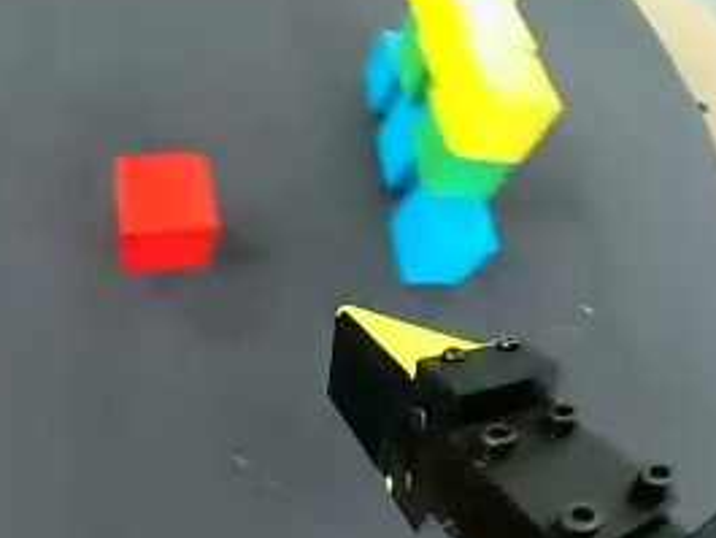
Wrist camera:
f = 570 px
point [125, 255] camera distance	18.1 cm
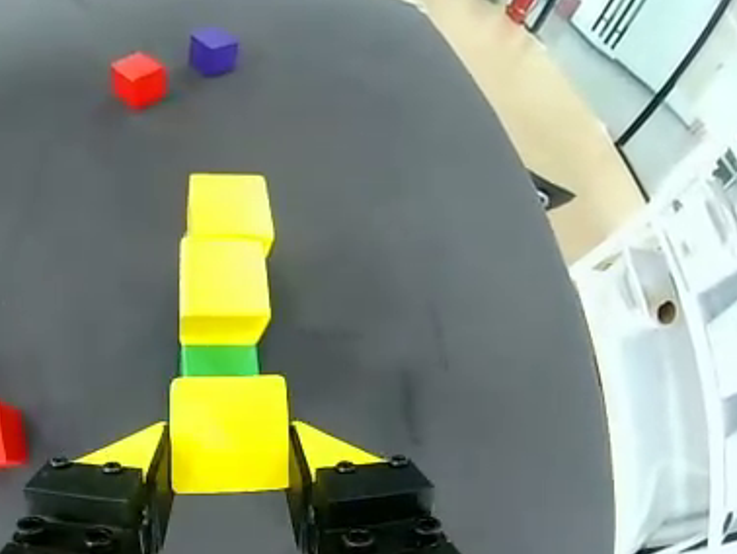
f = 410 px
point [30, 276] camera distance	17.1 cm
